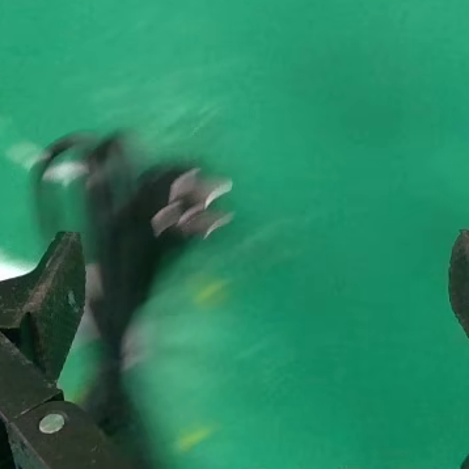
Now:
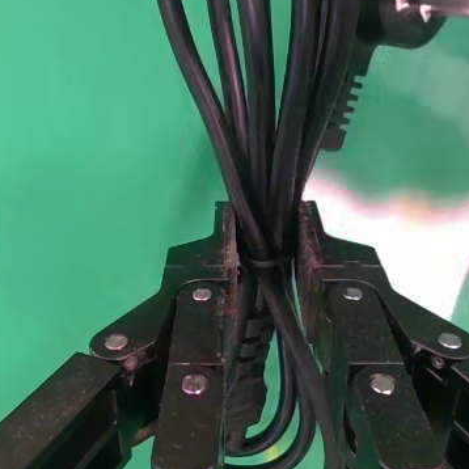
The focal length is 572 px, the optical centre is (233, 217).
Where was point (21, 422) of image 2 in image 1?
on the gripper
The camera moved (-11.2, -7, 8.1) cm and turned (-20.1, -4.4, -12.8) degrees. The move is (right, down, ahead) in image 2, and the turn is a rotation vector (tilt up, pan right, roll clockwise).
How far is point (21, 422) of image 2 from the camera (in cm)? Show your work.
Match in image 1: it moves with the camera, so can't triangulate
Depth ≈ 9.1 cm
